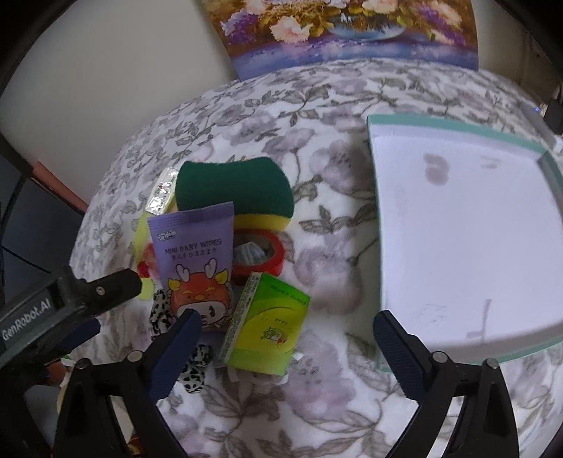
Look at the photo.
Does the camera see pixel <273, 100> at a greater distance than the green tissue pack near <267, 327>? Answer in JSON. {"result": true}
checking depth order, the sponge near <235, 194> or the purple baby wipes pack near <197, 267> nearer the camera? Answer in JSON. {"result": "purple baby wipes pack"}
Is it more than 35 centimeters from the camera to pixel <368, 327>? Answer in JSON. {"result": false}
